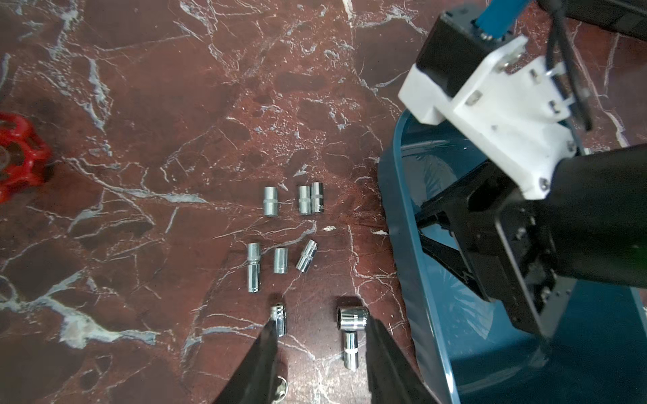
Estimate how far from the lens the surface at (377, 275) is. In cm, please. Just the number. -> 20.8
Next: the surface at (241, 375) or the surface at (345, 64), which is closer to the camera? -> surface at (241, 375)
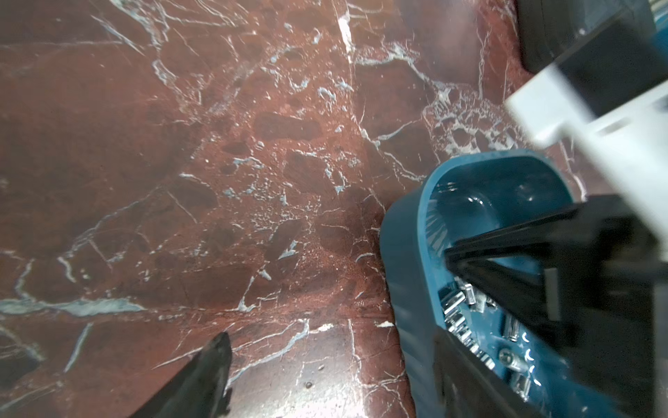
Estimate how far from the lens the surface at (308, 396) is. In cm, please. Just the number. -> 15.4
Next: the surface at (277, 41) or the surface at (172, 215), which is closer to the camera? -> surface at (172, 215)
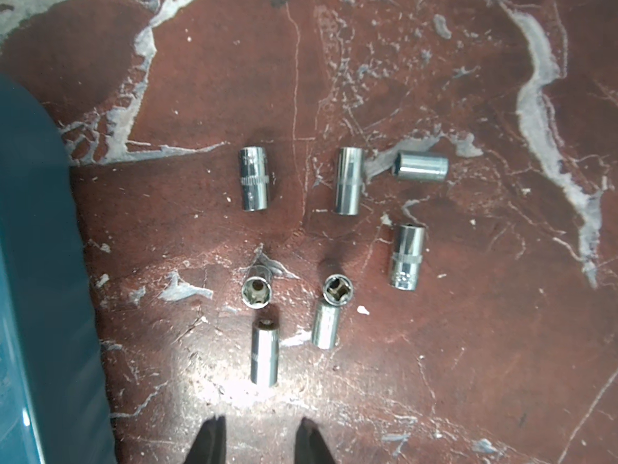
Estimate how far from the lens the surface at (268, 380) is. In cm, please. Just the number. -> 16.2
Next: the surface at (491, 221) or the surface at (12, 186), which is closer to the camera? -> surface at (12, 186)
